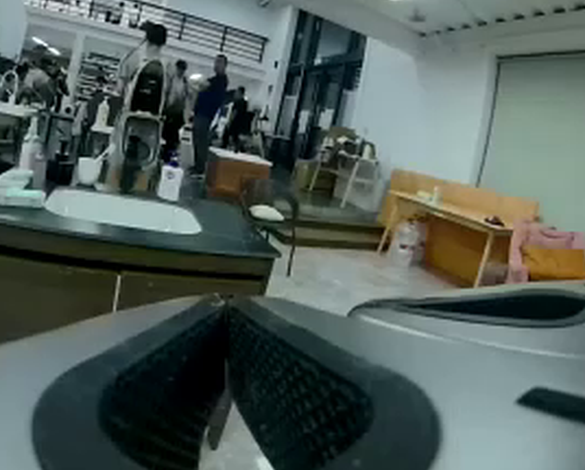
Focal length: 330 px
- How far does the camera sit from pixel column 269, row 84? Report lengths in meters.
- 5.153 m
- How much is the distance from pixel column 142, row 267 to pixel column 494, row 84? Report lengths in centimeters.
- 432.1 cm
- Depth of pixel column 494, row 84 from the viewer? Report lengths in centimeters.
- 350.8 cm
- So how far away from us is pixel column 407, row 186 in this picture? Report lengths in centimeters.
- 440.0 cm
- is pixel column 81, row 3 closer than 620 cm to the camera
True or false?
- True
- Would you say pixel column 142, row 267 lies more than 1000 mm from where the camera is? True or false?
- False
